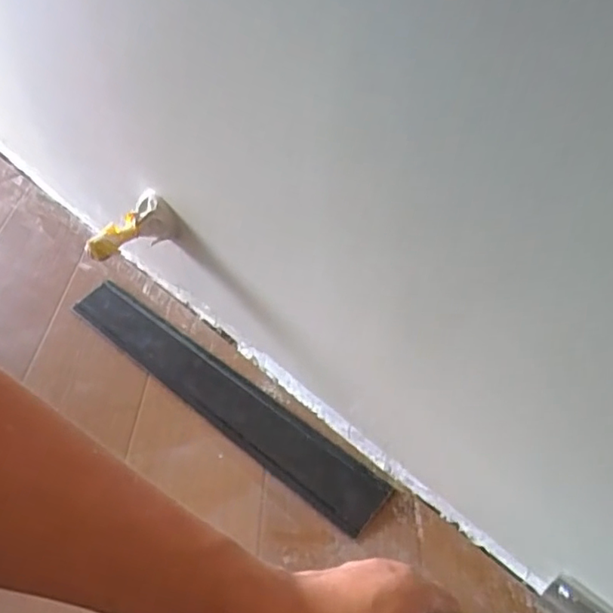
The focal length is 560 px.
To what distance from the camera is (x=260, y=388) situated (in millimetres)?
550

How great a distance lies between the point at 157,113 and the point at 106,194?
0.23 m

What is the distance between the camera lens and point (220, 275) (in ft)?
1.73

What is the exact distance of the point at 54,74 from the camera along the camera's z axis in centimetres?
56.0

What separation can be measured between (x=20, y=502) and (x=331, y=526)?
267mm

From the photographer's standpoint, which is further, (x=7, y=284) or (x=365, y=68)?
(x=7, y=284)

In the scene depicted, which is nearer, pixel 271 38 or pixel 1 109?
pixel 271 38

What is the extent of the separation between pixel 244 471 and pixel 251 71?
1.126 feet

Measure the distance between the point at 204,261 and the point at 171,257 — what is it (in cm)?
6.4

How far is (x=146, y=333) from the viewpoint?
1.960 ft

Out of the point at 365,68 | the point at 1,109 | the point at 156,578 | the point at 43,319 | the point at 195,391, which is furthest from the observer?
the point at 1,109

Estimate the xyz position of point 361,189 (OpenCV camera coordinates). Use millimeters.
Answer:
(31, -65, 311)

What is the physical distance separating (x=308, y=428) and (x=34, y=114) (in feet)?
1.63

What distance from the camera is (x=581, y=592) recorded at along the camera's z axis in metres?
0.38

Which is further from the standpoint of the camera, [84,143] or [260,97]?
[84,143]

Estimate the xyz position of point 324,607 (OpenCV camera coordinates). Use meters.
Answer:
(0.010, 0.162, 0.303)

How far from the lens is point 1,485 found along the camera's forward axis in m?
0.25

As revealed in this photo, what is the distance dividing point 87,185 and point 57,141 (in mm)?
67

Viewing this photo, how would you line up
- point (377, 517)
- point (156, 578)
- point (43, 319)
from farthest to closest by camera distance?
1. point (43, 319)
2. point (377, 517)
3. point (156, 578)

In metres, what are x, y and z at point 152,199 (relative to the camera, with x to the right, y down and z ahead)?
(-0.144, -0.100, 0.524)

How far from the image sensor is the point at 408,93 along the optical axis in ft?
0.64

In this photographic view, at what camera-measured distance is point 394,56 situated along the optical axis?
15.7 centimetres

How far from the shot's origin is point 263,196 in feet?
1.29
